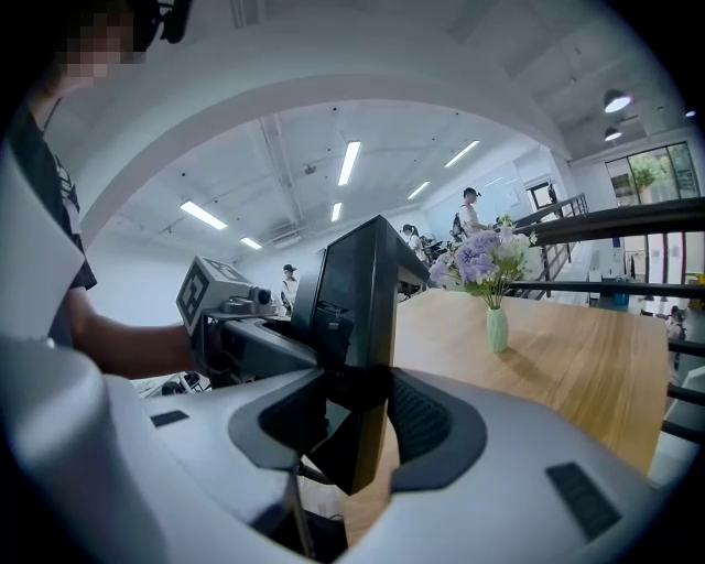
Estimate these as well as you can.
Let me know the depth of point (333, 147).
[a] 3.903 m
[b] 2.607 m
b
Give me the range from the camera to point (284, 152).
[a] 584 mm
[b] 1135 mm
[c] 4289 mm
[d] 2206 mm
d
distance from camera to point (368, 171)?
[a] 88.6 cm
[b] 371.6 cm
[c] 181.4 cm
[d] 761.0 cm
b
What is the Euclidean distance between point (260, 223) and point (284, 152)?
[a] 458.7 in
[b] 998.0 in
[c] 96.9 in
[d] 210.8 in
c
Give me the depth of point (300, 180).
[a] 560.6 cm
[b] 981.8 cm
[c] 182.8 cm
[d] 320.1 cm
d
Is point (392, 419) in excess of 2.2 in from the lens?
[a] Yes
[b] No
a
